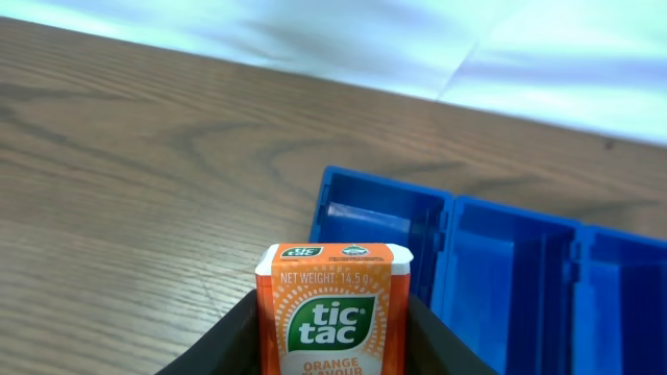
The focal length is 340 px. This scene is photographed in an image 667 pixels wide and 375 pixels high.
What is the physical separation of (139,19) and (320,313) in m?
0.38

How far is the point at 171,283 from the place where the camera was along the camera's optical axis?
0.30m

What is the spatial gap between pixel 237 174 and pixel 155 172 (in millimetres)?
80

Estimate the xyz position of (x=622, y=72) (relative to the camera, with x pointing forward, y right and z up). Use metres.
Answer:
(0.272, 0.240, 0.094)

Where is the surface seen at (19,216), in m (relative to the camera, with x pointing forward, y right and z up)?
(0.316, -0.290, -0.026)

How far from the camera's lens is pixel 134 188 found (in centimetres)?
32.9

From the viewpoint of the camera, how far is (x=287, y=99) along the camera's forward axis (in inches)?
14.30

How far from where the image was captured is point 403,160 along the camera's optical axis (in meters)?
0.35

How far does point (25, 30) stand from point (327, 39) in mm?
346

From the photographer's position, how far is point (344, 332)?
7.4 centimetres

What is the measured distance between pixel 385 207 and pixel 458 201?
71 millimetres

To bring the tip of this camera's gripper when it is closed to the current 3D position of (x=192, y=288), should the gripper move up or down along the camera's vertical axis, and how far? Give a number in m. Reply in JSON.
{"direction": "down", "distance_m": 0.054}

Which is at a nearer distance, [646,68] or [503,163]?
[646,68]

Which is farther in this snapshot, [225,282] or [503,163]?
[503,163]

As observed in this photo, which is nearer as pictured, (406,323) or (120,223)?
(406,323)

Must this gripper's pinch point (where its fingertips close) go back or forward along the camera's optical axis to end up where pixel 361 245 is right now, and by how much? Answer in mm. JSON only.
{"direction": "back", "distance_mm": 19}

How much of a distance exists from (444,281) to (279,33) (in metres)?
0.26

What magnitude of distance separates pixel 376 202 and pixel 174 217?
0.19 metres

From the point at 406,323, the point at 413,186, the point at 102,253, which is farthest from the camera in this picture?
the point at 102,253

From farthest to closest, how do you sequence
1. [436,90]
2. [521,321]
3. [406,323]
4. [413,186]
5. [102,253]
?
[436,90] → [102,253] → [521,321] → [413,186] → [406,323]

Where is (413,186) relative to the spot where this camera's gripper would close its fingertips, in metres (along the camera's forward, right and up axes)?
(0.155, 0.065, 0.037)

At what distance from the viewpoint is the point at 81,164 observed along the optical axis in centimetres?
33.3

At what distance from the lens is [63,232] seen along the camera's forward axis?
12.34 inches

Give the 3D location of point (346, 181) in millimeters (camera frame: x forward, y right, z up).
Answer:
(265, 16, 5)

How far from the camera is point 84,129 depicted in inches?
13.53

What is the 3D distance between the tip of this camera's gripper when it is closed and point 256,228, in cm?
23.6

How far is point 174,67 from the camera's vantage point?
36.9 cm
